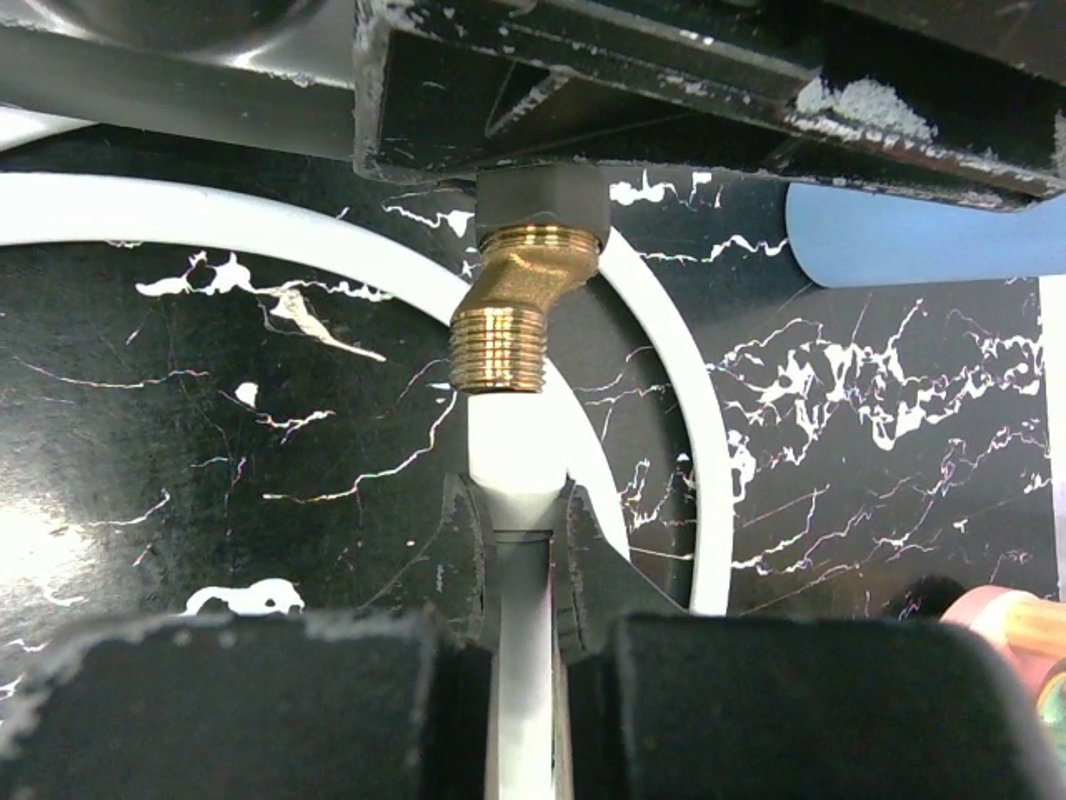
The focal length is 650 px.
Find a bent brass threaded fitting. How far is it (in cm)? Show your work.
Position in the image: (535, 262)
Opposite edges: (485, 391), (552, 225)
Size in the image = sqrt((552 - 485)^2 + (391 - 225)^2) = 179 px
Real size ≈ 3.5 cm
Depth = focal length * real size / size in the image = 650 * 3.5 / 179 = 12.7 cm
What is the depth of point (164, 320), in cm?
16.2
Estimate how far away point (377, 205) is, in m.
0.192
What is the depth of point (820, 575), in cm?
30.5
